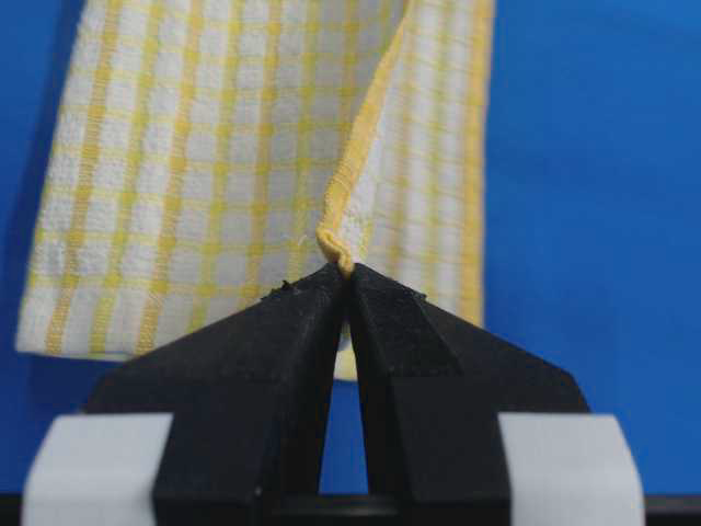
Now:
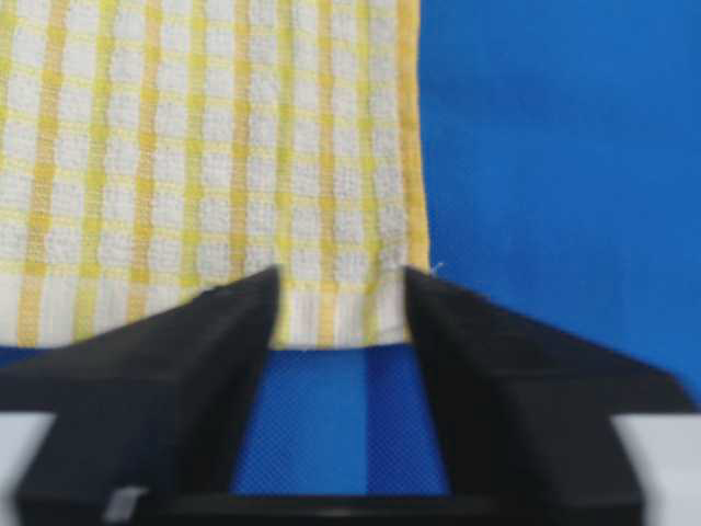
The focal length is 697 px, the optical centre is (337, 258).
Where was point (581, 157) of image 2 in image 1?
[561, 195]
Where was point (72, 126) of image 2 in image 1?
[109, 151]
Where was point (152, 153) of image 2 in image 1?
[179, 177]
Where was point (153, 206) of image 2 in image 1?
[179, 221]
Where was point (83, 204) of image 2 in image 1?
[116, 219]
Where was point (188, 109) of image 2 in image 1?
[212, 139]
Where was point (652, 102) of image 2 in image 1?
[626, 148]
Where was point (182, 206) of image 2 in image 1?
[203, 224]
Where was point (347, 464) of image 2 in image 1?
[346, 463]
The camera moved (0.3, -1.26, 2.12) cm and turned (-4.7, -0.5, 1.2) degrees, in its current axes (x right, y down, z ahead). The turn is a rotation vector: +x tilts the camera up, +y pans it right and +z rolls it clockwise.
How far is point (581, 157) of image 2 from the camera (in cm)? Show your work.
In image 1: (561, 195)
Lens distortion: small
Without the rotation = (561, 195) rotated by (4.7, 0.5, -1.2) degrees = (568, 132)
Parallax in y = 132 - 157 = -25 px
Pixels from centre = 132 - 258 = -126 px
Depth = (focal length * move down - pixels from centre * move ahead) / parallax = (697 * (-1.26) - (-126) * 2.12) / (-25) = (-878.22 - (-267.12)) / (-25) = -611.1 / (-25) = 24.4 cm
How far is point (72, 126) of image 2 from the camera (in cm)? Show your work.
In image 1: (109, 151)
Lens distortion: small
Without the rotation = (109, 151) rotated by (4.7, 0.5, -1.2) degrees = (109, 97)
Parallax in x = 109 - 72 = 37 px
Pixels from centre = 109 - 337 = -228 px
Depth = (focal length * move right - pixels from centre * move ahead) / parallax = (697 * 0.3 - (-228) * 2.12) / 37 = (209.1 - (-483.36)) / 37 = 692.46 / 37 = 18.7 cm
